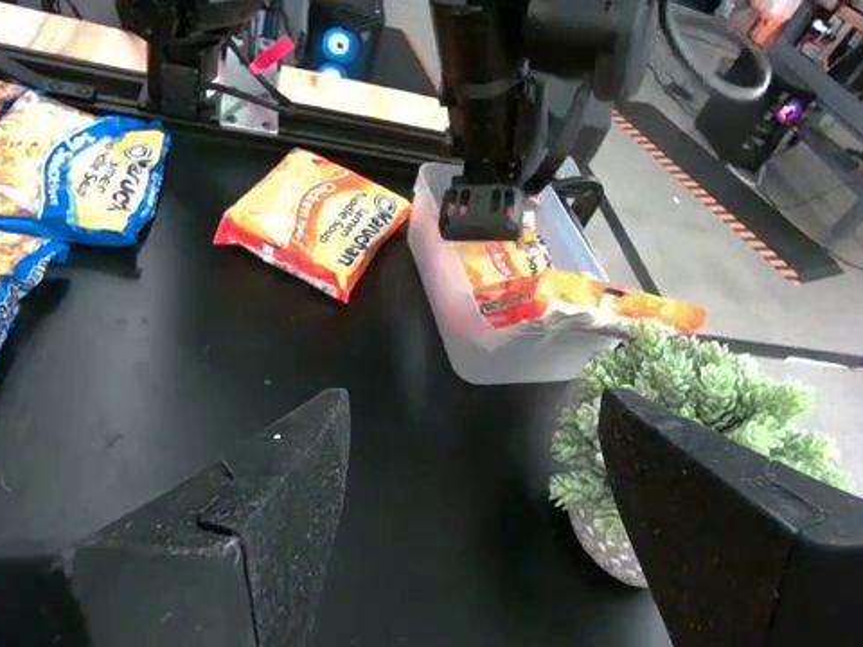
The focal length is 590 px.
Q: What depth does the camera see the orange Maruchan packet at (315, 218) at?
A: Somewhere near 43.8 centimetres.
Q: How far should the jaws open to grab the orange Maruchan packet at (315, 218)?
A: Approximately 10.5 centimetres.
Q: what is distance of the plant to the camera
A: 28.7 centimetres or so.
